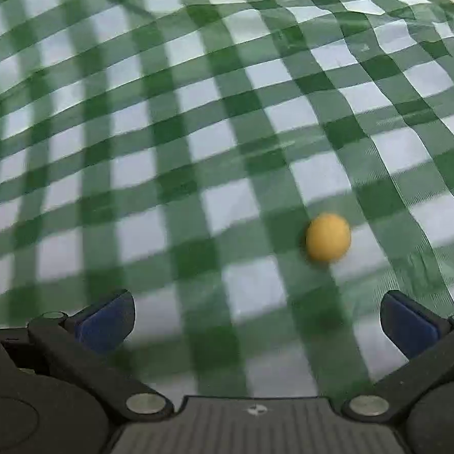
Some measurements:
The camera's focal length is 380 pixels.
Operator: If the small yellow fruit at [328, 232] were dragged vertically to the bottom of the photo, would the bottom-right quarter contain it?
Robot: yes
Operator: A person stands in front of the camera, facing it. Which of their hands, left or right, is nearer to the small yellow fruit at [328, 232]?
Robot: left
